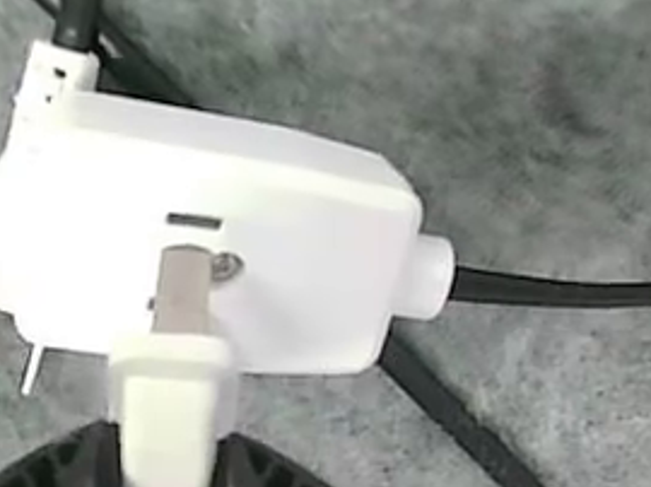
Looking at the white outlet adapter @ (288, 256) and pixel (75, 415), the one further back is pixel (75, 415).
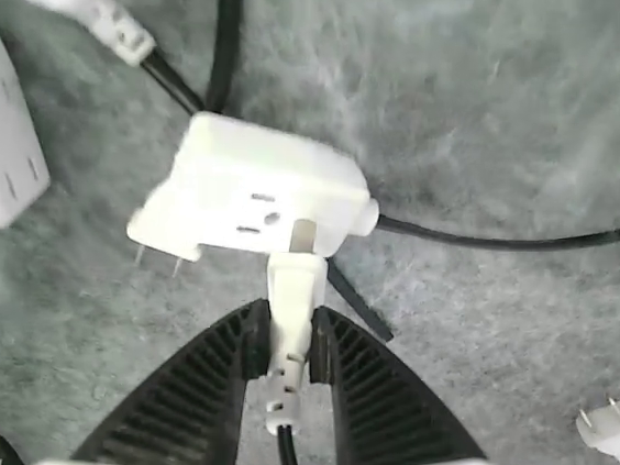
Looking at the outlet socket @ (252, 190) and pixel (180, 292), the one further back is pixel (180, 292).
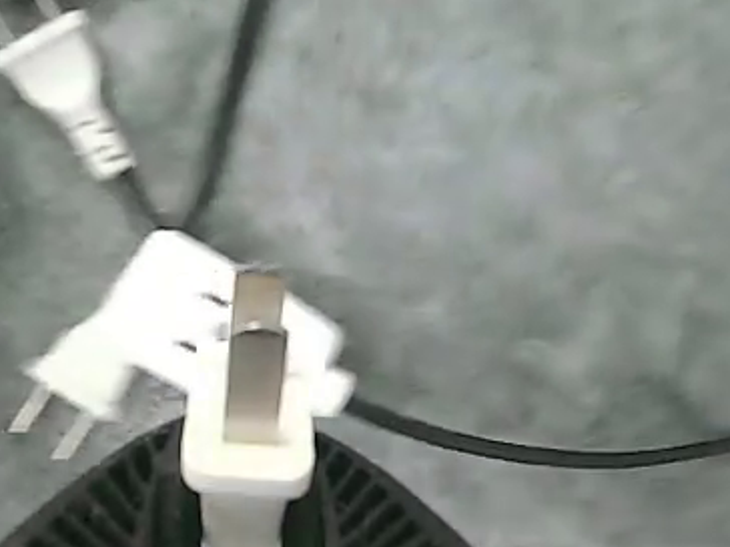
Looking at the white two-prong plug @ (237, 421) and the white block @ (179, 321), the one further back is the white block.
